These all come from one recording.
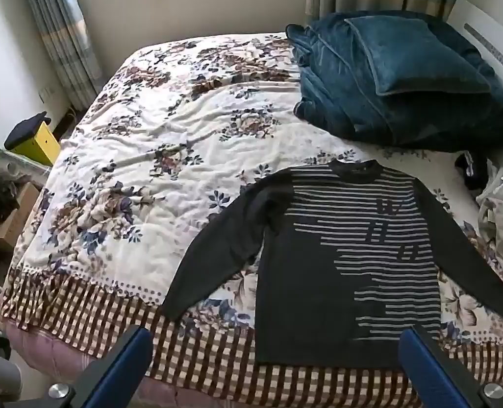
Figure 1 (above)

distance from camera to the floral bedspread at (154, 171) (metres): 0.949
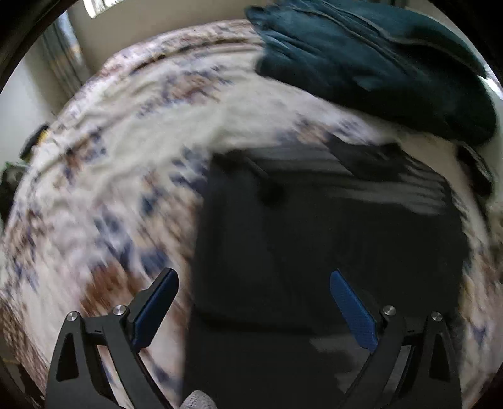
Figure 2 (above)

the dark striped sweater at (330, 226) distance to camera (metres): 0.225
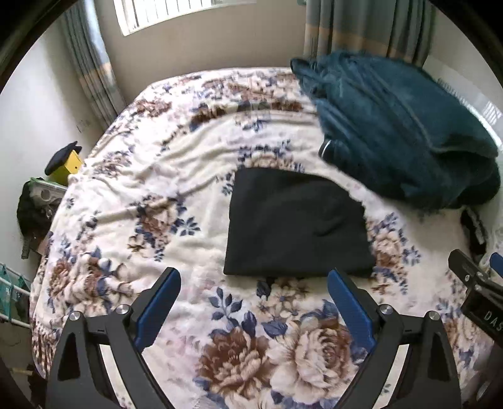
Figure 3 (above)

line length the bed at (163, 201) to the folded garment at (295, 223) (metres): 0.320
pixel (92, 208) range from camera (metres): 0.451
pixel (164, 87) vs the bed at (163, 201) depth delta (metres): 0.414
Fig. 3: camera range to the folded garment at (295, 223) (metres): 0.391
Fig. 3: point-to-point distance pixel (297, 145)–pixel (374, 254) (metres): 0.372
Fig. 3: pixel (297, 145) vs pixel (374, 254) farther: pixel (297, 145)
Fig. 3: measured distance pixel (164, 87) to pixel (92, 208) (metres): 0.820
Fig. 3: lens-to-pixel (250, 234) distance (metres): 0.378
